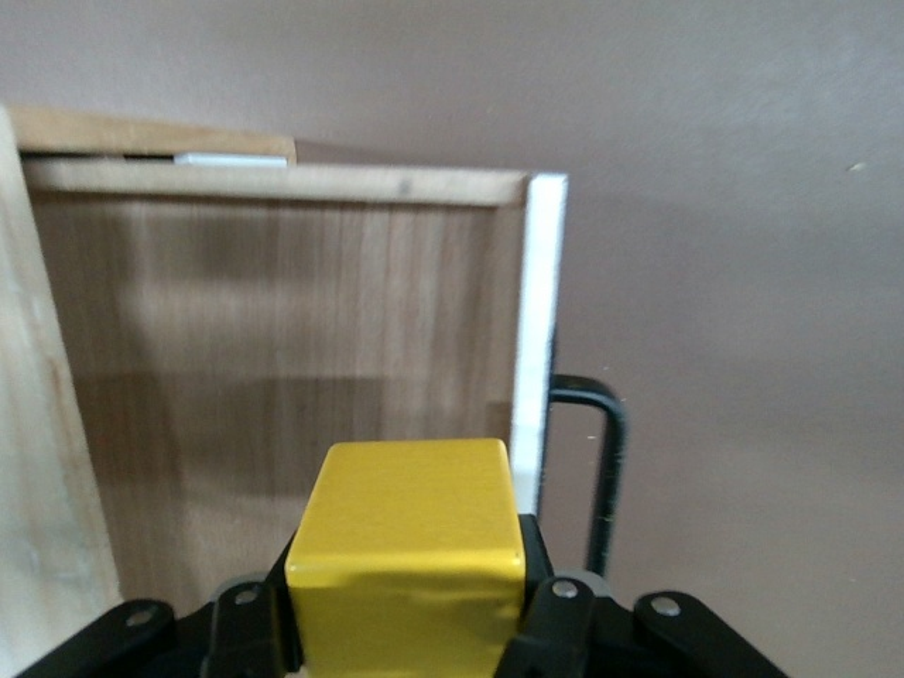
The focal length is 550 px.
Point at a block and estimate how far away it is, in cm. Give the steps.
Position in the image: (410, 550)
Edge pixels: (287, 558), (523, 558)
Size in the image = 523 - 287 = 236 px
Actual size ≈ 5.2 cm
Distance from the camera = focal length · actual size / size in the image = 550 · 5.2 / 236 = 12.1 cm
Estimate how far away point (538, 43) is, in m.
0.301
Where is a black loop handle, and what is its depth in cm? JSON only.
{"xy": [608, 452], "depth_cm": 20.7}
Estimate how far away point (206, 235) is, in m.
0.177
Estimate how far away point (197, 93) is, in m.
0.336
